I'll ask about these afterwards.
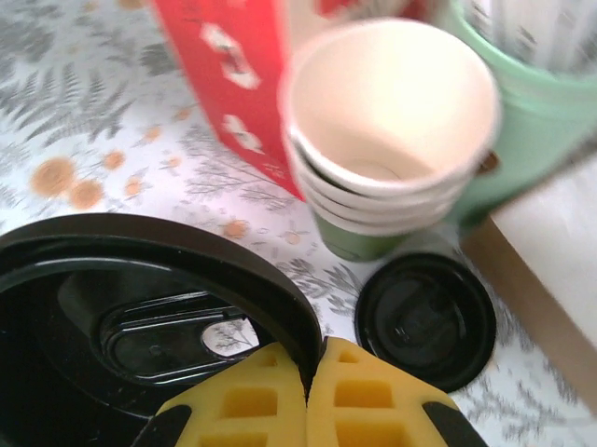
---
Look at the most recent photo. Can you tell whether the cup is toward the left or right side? right
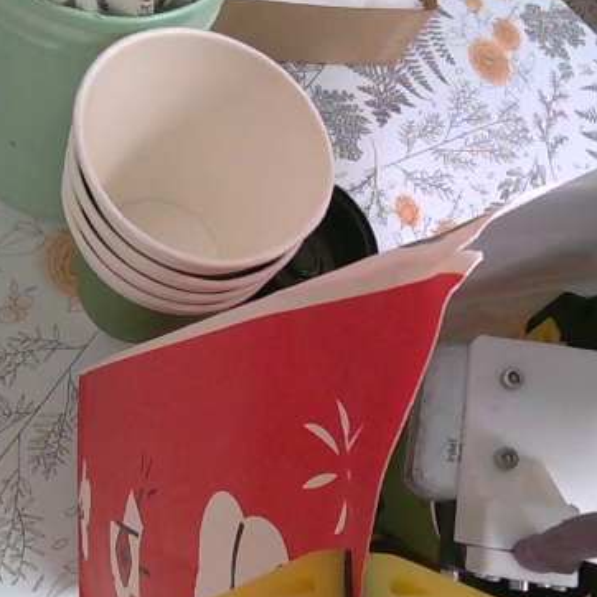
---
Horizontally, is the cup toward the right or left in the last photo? left
